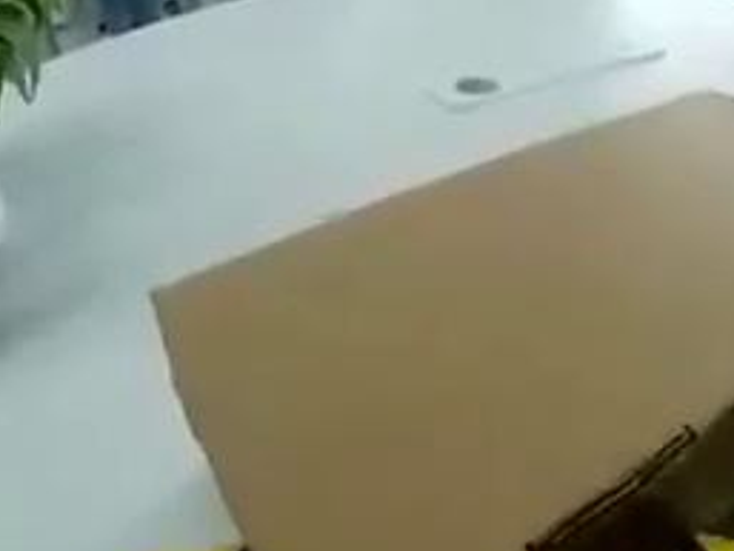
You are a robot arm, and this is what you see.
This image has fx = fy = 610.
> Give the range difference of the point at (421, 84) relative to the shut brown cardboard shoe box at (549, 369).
16.8 in
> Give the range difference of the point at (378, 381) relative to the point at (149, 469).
-4.9 in
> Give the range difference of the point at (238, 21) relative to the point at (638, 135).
23.0 in
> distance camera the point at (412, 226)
7.6 in
